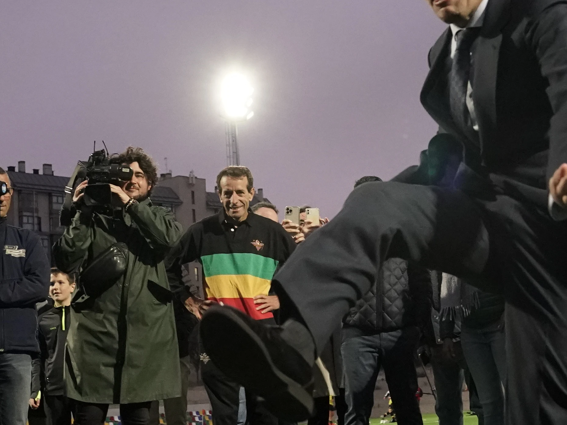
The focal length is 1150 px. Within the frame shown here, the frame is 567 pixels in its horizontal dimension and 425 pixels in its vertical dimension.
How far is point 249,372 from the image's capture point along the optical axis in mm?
3128

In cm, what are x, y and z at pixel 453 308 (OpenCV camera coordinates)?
(146, 81, 987)

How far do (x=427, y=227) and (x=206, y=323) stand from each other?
751 millimetres

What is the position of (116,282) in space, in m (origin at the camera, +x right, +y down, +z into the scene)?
(-1.09, 0.45, 7.66)

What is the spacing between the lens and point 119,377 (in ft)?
24.9

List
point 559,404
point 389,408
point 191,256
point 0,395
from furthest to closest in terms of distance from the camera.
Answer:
point 389,408 > point 191,256 > point 0,395 > point 559,404

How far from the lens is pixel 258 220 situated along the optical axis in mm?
8912

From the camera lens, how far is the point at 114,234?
7.83 meters

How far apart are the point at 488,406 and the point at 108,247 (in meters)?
3.39

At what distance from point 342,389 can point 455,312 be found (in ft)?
4.60

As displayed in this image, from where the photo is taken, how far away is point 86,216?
787cm

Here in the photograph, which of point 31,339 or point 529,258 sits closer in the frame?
point 529,258

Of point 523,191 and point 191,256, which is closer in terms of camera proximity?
point 523,191

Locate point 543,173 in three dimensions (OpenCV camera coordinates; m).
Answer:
(0.78, -0.12, 3.42)

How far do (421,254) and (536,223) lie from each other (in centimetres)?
35

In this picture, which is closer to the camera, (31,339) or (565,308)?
(565,308)

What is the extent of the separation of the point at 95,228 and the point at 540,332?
192 inches

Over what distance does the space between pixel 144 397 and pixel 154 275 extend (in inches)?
31.7

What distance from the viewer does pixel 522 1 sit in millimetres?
3562

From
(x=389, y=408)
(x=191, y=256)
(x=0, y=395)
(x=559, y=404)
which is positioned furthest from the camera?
(x=389, y=408)

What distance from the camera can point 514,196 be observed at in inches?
136

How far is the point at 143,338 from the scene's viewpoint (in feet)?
25.3

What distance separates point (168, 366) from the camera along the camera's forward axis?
7.79 metres
